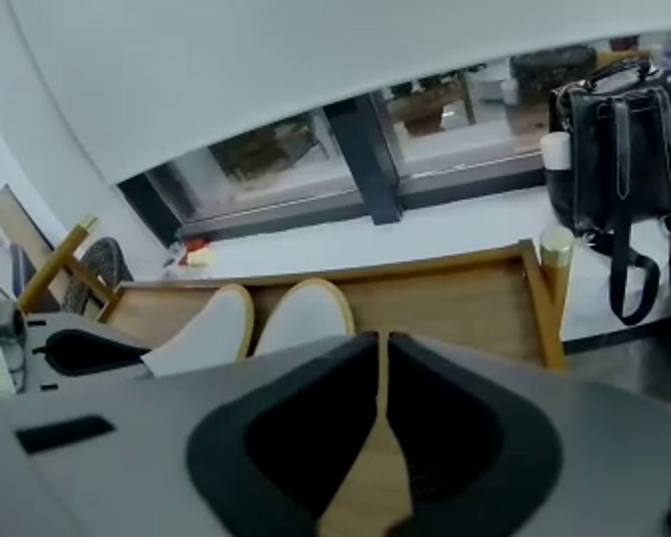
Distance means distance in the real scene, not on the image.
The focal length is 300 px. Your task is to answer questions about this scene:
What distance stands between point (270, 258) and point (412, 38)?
2.345ft

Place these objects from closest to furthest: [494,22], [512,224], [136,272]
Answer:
[494,22] → [512,224] → [136,272]

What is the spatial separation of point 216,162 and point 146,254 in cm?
46.9

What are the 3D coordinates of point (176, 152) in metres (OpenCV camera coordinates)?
(-0.433, -0.286, 0.731)

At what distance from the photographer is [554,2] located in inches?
10.75

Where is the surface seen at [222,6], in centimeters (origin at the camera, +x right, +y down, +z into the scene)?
(-23.6, -46.9, 42.1)

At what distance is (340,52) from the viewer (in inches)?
17.45

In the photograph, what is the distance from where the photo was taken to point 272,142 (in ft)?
3.491

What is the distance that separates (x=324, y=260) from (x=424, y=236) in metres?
0.273

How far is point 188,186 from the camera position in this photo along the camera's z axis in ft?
4.151

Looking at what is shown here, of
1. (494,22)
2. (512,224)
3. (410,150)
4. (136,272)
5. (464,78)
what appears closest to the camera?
(494,22)

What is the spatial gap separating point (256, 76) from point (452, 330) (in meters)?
0.574

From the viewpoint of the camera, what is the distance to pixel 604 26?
268mm

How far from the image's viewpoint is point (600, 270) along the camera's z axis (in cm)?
45.4

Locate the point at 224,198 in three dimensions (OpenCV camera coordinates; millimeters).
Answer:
(-493, -289, 1284)

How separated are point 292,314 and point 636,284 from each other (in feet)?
2.122

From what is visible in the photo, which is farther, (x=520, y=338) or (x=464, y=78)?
(x=464, y=78)

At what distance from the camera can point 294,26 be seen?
425mm

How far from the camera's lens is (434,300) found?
25.8 cm

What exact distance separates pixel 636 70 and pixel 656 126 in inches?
4.18

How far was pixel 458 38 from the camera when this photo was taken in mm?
371

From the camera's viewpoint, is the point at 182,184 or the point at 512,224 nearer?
the point at 512,224

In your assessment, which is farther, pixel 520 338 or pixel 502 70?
pixel 502 70
